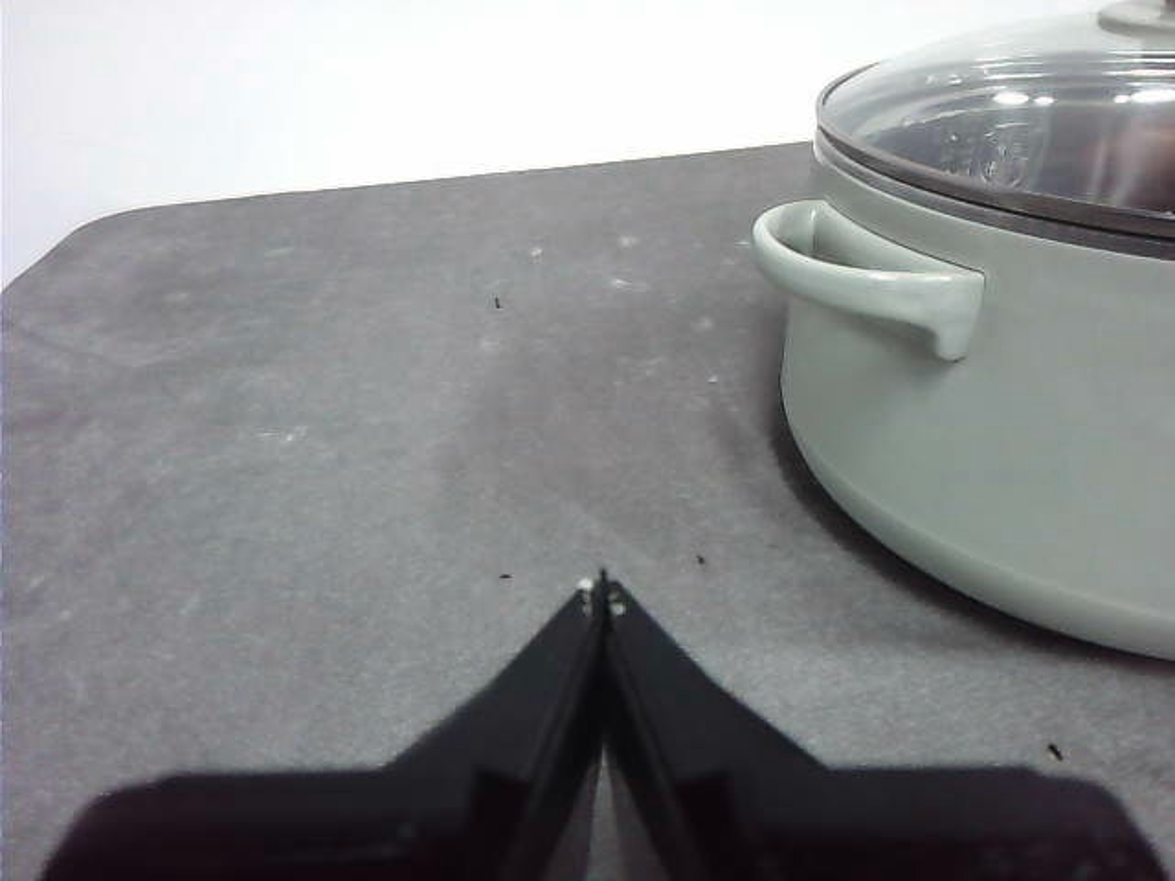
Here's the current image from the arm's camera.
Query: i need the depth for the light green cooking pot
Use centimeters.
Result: 22.1 cm
